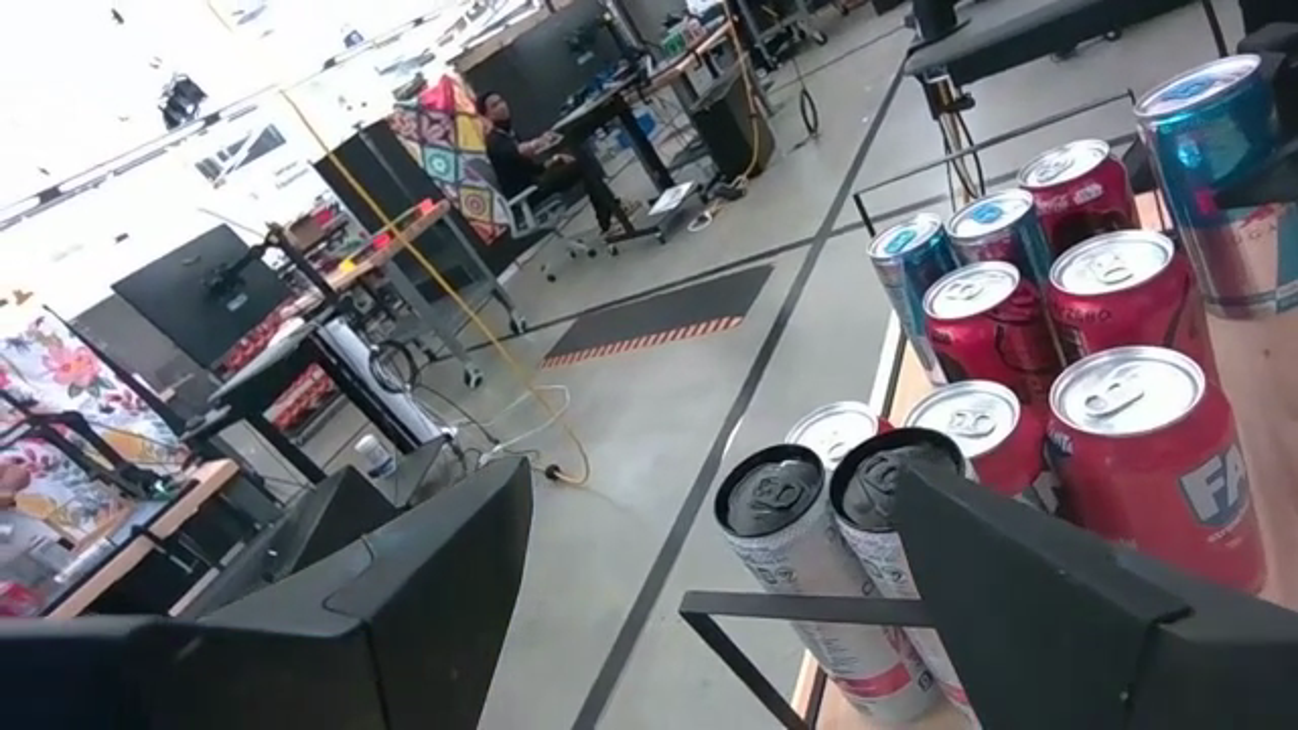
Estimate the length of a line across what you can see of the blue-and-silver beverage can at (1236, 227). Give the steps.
Real span: about 14.2 cm
Edge pixels: (1194, 70), (1261, 316)
Span in the image = sqrt((1261 - 1194)^2 + (316 - 70)^2) = 255 px
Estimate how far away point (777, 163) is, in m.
4.312
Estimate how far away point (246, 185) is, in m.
4.938
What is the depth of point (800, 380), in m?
2.300
